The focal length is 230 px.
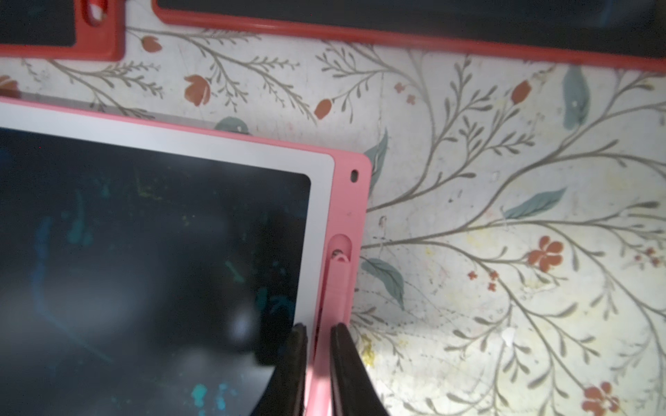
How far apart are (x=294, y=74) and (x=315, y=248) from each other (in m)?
0.067

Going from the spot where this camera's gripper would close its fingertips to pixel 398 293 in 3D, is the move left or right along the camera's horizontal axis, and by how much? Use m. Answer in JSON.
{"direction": "right", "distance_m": 0.033}

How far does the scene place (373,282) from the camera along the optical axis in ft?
0.341

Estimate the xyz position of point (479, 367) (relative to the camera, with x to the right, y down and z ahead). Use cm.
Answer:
(7.4, 7.1, 10.9)

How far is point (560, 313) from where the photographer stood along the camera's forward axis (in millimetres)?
107

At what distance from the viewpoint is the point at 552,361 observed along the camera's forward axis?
109mm

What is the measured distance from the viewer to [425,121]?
98 mm

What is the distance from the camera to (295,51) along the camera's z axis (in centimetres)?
9.4

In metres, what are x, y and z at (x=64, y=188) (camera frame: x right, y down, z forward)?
(-0.102, -0.006, 0.092)

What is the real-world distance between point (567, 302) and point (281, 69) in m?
0.160

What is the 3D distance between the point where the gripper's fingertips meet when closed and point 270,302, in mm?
26

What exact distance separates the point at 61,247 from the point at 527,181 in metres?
0.196

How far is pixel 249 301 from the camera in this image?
97mm

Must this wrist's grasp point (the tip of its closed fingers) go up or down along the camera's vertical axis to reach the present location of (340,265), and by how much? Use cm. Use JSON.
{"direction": "up", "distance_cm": 2.7}

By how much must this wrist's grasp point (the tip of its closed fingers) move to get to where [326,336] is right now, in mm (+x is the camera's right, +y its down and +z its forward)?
(1, 1, 2)

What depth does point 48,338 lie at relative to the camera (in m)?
0.097

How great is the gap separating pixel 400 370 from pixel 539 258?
79mm

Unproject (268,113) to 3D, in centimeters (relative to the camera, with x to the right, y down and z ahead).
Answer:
(-2.2, -3.5, 9.6)

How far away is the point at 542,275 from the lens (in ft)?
0.346

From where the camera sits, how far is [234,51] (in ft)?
0.308

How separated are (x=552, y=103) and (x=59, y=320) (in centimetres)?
22.3

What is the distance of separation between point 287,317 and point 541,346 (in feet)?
0.390
